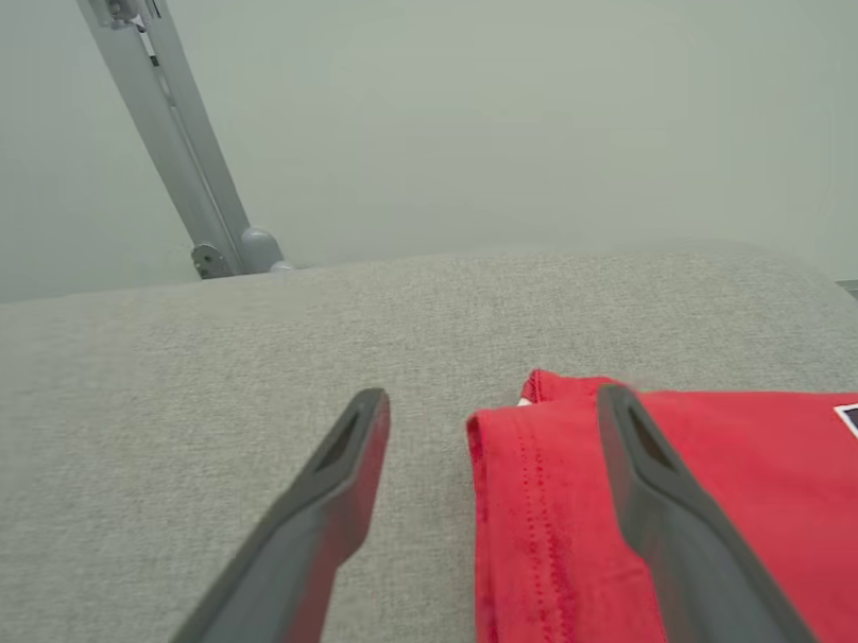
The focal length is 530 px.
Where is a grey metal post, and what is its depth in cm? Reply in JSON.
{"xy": [126, 11], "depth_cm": 48.3}
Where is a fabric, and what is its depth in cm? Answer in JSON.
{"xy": [55, 444], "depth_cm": 22.9}
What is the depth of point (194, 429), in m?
0.233
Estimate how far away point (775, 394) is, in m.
0.208
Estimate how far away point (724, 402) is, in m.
0.201
